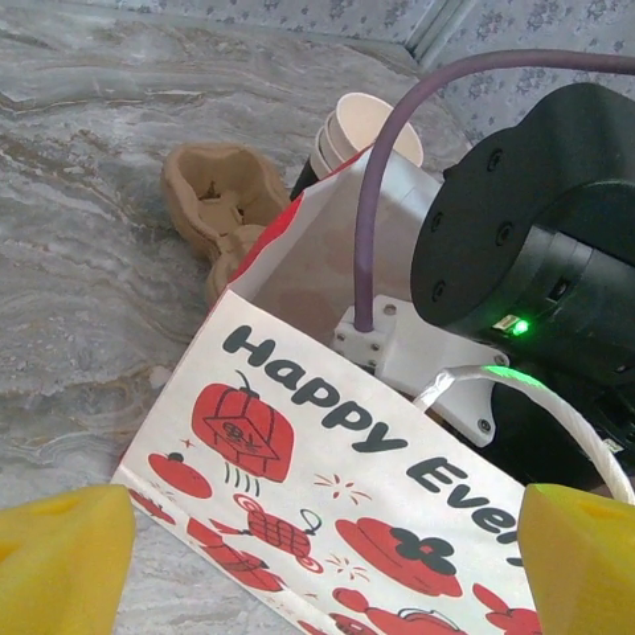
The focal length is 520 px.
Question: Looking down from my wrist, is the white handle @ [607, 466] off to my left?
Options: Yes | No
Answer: No

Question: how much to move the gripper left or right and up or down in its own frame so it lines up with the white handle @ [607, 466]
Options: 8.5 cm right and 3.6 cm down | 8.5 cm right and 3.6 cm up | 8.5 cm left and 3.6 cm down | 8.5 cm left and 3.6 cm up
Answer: 8.5 cm right and 3.6 cm down

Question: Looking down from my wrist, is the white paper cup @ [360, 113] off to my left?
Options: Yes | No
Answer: No

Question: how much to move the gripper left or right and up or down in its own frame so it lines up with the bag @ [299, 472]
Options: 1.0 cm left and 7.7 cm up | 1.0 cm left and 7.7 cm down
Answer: 1.0 cm left and 7.7 cm down

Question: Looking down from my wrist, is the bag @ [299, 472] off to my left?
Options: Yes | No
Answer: Yes

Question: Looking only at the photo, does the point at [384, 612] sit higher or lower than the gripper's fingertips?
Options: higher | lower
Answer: lower

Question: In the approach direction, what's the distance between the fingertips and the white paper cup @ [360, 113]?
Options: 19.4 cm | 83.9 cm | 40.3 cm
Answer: 40.3 cm

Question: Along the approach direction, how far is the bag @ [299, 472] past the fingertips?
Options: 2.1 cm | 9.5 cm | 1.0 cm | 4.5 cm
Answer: 9.5 cm

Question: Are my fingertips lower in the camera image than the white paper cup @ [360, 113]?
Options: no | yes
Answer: yes

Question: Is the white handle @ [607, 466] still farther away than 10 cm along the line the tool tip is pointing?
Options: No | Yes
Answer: No

